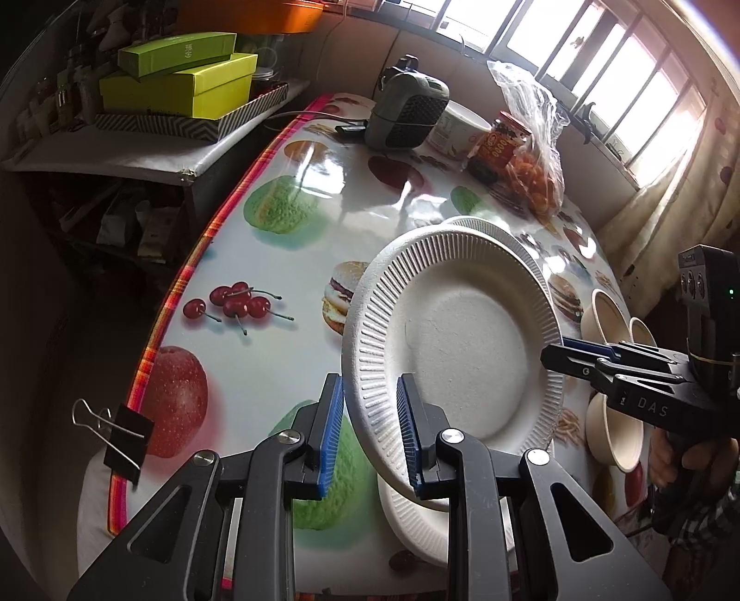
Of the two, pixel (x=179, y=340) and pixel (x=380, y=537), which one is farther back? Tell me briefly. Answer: Looks like pixel (x=179, y=340).
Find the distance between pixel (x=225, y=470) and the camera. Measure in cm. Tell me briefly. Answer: 6.7 cm or so.
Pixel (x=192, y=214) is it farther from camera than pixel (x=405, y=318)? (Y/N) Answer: Y
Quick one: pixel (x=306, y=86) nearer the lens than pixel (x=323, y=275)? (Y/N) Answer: N
